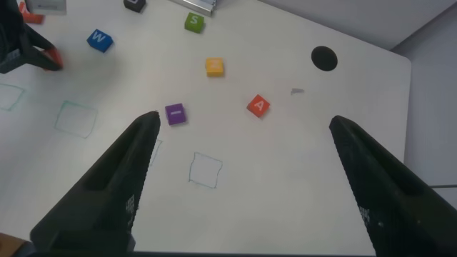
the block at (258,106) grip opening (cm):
3.3
